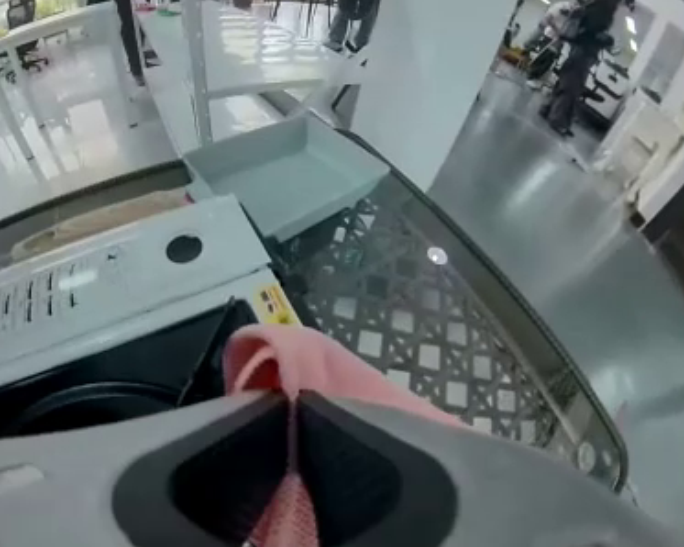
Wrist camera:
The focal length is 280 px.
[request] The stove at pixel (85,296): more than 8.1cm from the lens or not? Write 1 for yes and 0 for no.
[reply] 1
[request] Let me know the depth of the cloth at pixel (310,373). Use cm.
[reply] 11.4cm
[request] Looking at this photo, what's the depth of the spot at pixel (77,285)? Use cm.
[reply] 11.5cm
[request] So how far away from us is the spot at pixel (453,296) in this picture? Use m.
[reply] 0.299m
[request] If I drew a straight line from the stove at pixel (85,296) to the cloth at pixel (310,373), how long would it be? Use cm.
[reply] 13.0cm
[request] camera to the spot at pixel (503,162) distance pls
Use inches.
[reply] 62.9in
